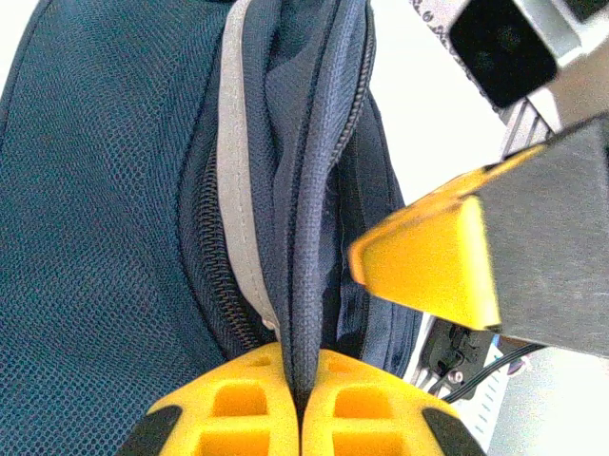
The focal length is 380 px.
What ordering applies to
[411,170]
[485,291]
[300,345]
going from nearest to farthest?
[300,345] → [485,291] → [411,170]

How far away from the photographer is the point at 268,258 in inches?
3.52

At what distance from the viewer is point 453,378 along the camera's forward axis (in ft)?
1.139

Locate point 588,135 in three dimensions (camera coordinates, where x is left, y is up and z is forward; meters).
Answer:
(-0.073, 0.024, 0.093)

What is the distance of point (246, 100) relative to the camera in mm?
96

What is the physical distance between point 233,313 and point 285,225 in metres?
0.042

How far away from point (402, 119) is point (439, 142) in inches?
2.16

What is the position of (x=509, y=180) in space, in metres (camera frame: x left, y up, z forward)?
(-0.053, 0.013, 0.094)

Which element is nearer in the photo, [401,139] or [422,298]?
[422,298]

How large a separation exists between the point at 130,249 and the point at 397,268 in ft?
0.269

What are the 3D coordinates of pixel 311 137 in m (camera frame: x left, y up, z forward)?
(-0.003, 0.018, 0.073)

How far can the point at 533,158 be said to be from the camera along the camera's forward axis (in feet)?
0.307

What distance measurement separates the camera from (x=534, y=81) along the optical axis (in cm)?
13.6

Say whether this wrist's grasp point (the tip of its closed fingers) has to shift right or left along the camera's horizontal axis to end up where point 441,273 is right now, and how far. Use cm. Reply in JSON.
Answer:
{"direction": "right", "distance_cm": 3.7}

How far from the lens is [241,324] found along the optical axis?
0.103 m

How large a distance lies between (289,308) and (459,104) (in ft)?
1.484

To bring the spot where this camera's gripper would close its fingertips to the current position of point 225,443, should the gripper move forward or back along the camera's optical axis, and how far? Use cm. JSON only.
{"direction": "back", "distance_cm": 3.4}

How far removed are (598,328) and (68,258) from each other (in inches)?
6.05

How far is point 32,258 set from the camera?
4.96 inches

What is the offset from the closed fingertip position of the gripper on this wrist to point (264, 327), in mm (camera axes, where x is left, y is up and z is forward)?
(10, 8, 10)

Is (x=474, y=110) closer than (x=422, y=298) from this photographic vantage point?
No

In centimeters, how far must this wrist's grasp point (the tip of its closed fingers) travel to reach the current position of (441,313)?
4.0

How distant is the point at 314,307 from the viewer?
0.074m

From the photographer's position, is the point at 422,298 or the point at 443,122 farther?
the point at 443,122

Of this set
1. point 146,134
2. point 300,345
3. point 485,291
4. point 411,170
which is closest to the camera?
point 300,345

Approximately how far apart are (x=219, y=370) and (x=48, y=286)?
8.2cm

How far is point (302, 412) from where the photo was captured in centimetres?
6.6
